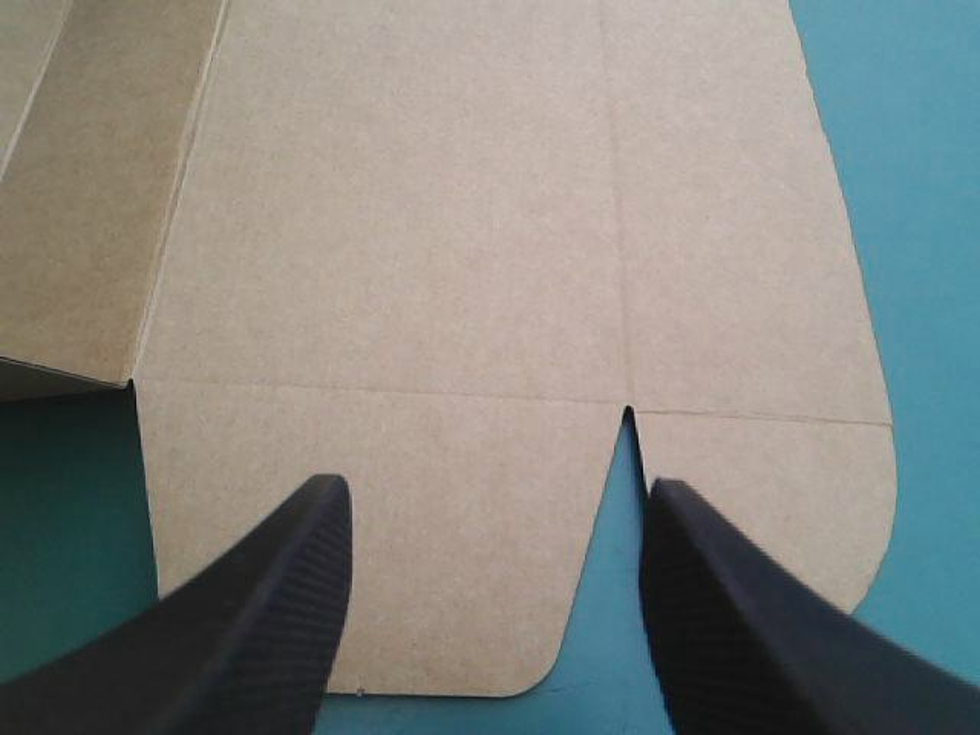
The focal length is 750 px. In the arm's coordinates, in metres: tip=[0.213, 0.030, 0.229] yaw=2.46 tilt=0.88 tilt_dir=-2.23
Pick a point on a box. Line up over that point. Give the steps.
Box: pixel (427, 228)
Where the gripper would land: (498, 647)
Gap right in the image ≈ -0.031 m
Gap up in the image ≈ 0.163 m
Image right, in the arm's axes = (cos(yaw), sin(yaw)) = (cos(2.46), sin(2.46)) = (-0.777, 0.630)
Image up, in the arm's axes = (-sin(yaw), cos(yaw)) = (-0.630, -0.777)
Move = gap right × image right + gap up × image up = -0.031 × (-0.777, 0.630) + 0.163 × (-0.630, -0.777) = (-0.079, -0.146) m
Goal = tip + move = (0.213, 0.030) + (-0.079, -0.146) = (0.134, -0.116) m
Length of the move = √((-0.079)² + (-0.146)²) = 0.166 m
Lined up before moving (within 0.02 m)? 0.166 ≥ 0.02, so no
